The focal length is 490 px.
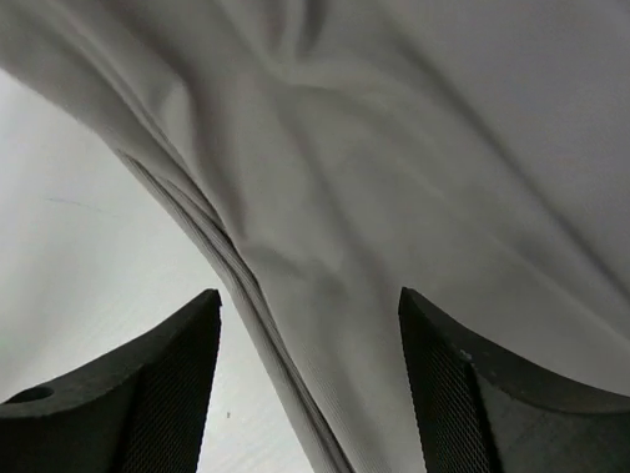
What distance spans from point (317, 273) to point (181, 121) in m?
0.08

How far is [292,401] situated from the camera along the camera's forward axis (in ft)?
0.63

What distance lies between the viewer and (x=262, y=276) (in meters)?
0.19

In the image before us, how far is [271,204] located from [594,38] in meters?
0.12

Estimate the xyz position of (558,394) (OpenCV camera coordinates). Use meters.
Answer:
(0.037, 0.024, 0.074)

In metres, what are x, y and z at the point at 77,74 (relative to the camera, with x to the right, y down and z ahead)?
(-0.107, -0.073, 0.218)

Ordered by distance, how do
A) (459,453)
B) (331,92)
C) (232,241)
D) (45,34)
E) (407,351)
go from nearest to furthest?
(459,453), (407,351), (331,92), (232,241), (45,34)

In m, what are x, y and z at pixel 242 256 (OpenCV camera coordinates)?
(-0.029, 0.008, 0.195)

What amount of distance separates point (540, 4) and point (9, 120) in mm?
259

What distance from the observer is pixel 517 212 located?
0.488ft

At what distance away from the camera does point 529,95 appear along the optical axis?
143 millimetres

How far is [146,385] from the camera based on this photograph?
0.08 metres

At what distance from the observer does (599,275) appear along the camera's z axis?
140 millimetres

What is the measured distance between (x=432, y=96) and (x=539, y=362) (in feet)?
0.29

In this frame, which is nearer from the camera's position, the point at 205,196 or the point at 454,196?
the point at 454,196

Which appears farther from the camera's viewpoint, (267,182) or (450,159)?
(267,182)

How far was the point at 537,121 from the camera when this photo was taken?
0.470 ft

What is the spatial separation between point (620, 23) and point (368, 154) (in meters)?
0.08

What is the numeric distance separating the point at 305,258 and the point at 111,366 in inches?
3.87

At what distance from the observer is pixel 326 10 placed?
170 mm

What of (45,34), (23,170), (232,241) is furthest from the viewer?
(23,170)

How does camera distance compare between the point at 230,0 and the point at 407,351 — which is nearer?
the point at 407,351

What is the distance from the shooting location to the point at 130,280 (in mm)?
229
